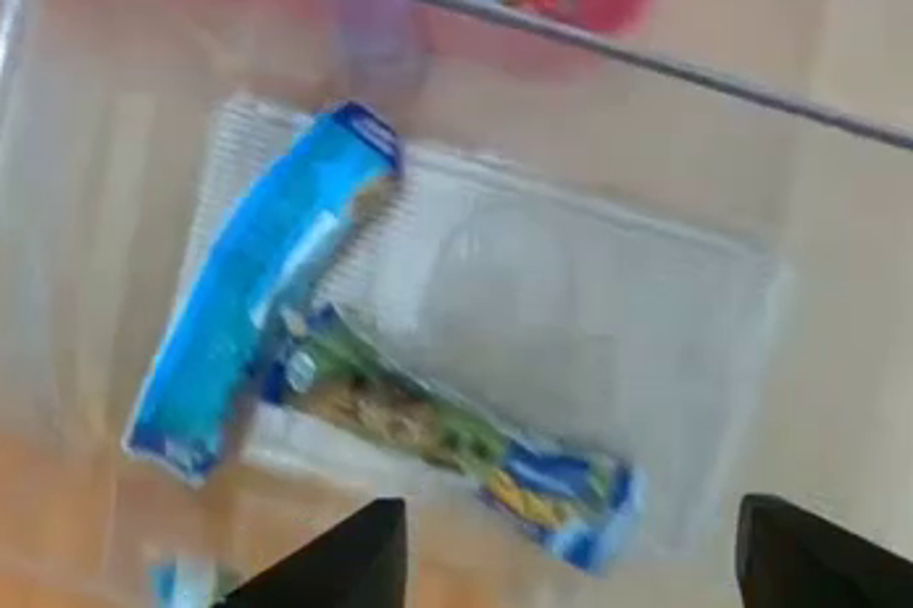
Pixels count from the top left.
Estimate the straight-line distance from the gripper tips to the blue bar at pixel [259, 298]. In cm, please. Approximately 17.8 cm.
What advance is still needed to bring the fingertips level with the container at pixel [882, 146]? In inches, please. 8.4 in.
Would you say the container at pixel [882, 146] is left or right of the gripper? From what I can see, right.
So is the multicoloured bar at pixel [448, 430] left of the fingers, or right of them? From what I can see, left.
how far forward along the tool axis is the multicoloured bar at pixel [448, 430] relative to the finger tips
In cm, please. 16.2 cm.
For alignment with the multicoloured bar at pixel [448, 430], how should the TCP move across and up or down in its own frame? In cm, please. The gripper should go 1.7 cm to the left and 5.4 cm down.
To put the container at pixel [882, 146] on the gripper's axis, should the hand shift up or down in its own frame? In the end effector's frame, pointing straight at the container at pixel [882, 146] requires the gripper to move up.
